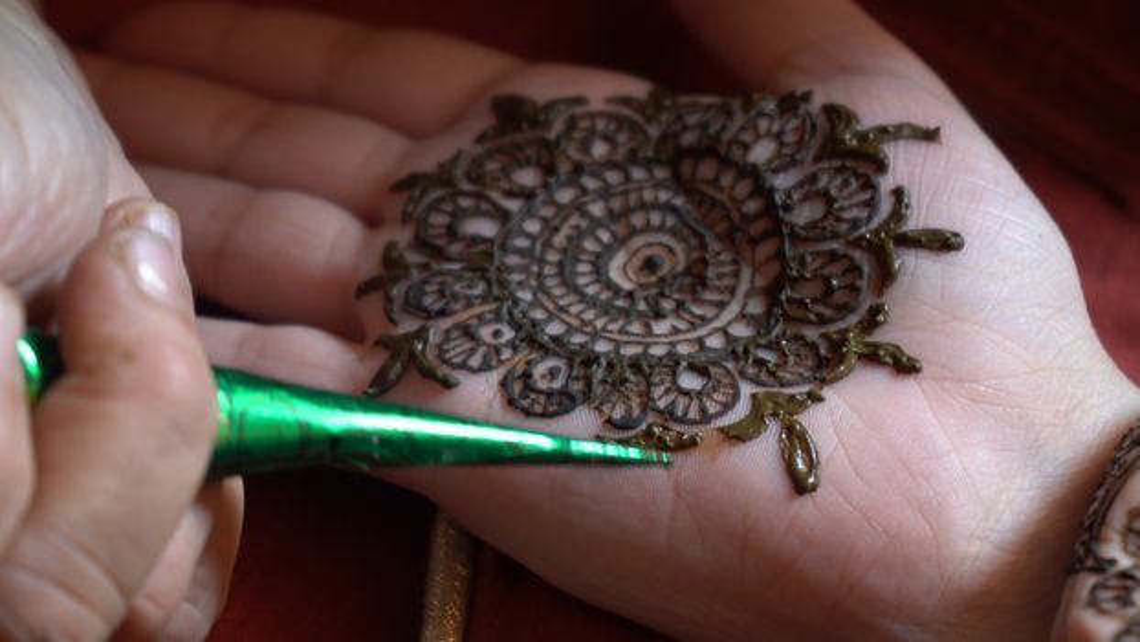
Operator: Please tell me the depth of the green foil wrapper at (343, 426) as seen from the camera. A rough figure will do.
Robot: ~25 cm
